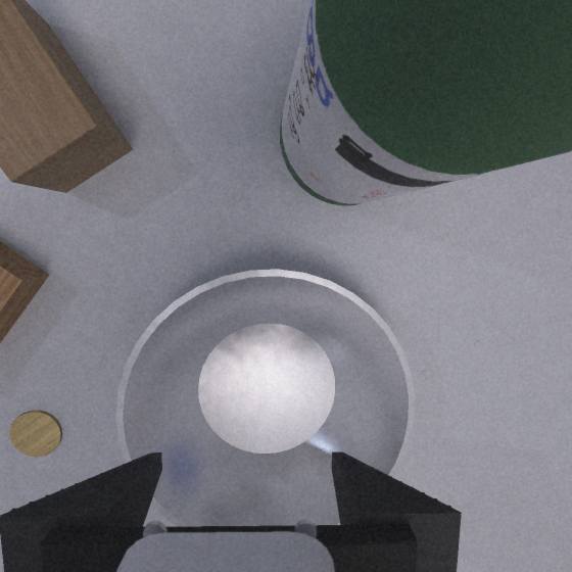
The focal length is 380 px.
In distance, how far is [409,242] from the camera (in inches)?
7.89

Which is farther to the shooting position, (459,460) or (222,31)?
(459,460)

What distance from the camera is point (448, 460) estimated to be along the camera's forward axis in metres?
0.221

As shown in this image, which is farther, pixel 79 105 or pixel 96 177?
pixel 96 177

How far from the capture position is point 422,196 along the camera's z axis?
19.7 cm

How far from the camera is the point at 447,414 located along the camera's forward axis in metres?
0.217

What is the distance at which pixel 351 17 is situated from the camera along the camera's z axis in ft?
0.204

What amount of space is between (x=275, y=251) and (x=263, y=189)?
3.2cm

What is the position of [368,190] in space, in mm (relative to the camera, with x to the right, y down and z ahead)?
(28, -32, 129)

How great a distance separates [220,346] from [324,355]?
0.055m

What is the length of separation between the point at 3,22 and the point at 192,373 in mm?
158

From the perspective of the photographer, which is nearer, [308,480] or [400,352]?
[400,352]

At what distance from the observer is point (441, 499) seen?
22.4cm

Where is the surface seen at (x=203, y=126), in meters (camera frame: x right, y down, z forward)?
(-0.040, -0.077, 0.184)

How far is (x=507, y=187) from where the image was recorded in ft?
0.658

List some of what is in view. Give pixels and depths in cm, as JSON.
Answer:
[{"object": "coin", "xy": [36, 433], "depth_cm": 19.6}, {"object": "block", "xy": [48, 108], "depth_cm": 13.8}, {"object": "bottle", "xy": [425, 93], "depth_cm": 6.2}, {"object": "bowl", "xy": [264, 398], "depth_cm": 20.2}]

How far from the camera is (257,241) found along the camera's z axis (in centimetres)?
19.4

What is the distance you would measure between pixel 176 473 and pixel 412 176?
172 mm
